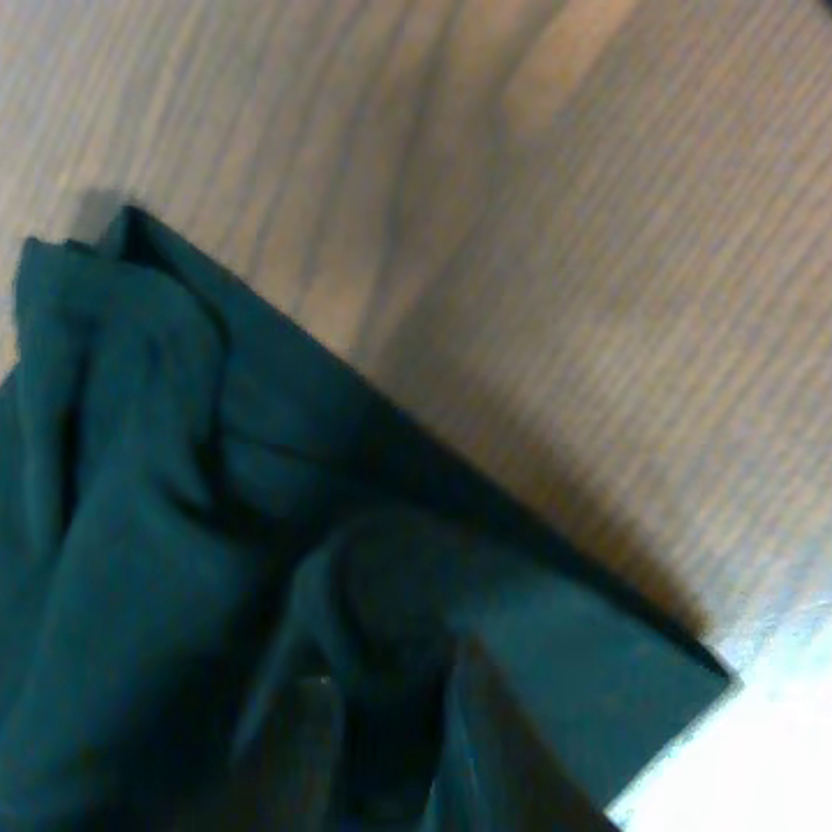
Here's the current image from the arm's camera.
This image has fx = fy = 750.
Q1. Quick check: fingertips to the dark garment at (236, 625), along the approach axis, how far?
A1. 11.1 cm or so.

Q2. Based on this wrist cam shot, is the dark garment at (236, 625) left of where the TCP is now?
A2. yes

